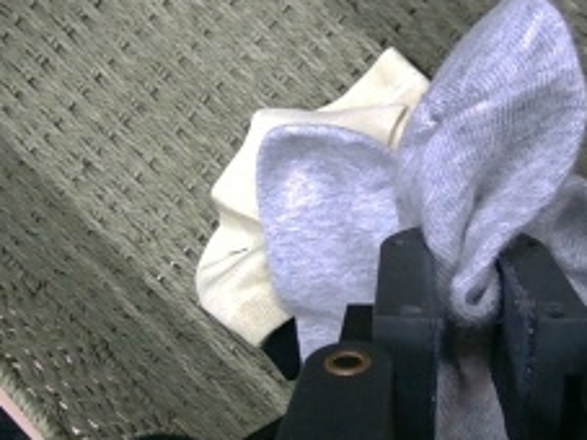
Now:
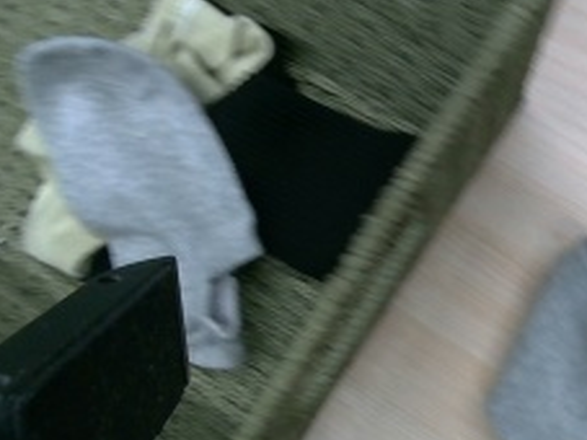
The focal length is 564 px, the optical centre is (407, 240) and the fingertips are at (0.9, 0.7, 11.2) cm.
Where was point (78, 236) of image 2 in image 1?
[268, 308]
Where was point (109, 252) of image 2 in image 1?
[297, 329]
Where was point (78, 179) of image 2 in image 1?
[291, 260]
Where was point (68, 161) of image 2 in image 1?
[283, 239]
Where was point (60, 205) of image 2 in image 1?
[254, 271]
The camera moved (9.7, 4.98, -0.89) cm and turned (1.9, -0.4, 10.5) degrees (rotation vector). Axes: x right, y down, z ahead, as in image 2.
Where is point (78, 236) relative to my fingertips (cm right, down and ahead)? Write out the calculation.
In image 1: (268, 308)
Lens distortion: small
Corrected for the turn = (268, 308) rotated by (-1.9, 0.4, -10.5) degrees = (288, 351)
Shift in x = 288 - 78 = 210 px
Pixels from centre = 288 - 407 = -119 px
Depth = (focal length * move right - pixels from centre * move ahead) / shift = (564 * 9.7 - (-119) * (-0.89)) / 210 = (5470.8 - 105.91) / 210 = 5364.89 / 210 = 25.5 cm
Right of the camera = (x - centre x) * depth / focal length = (78 - 407) * 25.5 / 564 = -14.9 cm
Down from the camera = (y - centre y) * depth / focal length = (236 - 240) * 25.5 / 564 = -0.2 cm
From the fingertips = (right, down, depth) - fingertips = (-14.9, -0.2, 25.5) - (0.9, 0.7, 11.2) = (-15.8, -0.9, 14.3) cm
Between the fingers? no
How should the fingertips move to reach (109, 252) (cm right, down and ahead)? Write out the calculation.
In image 1: (297, 329)
Lens distortion: small
Corrected for the turn = (297, 329) rotated by (-1.9, 0.4, -10.5) degrees = (320, 366)
Shift in x = 320 - 109 = 211 px
Pixels from centre = 320 - 407 = -87 px
Depth = (focal length * move right - pixels from centre * move ahead) / shift = (564 * 9.7 - (-87) * (-0.89)) / 211 = (5470.8 - 77.43) / 211 = 5393.37 / 211 = 25.6 cm
Right of the camera = (x - centre x) * depth / focal length = (109 - 407) * 25.6 / 564 = -13.5 cm
Down from the camera = (y - centre y) * depth / focal length = (252 - 240) * 25.6 / 564 = 0.5 cm
From the fingertips = (right, down, depth) - fingertips = (-13.5, 0.5, 25.6) - (0.9, 0.7, 11.2) = (-14.4, -0.2, 14.4) cm
Between the fingers? no
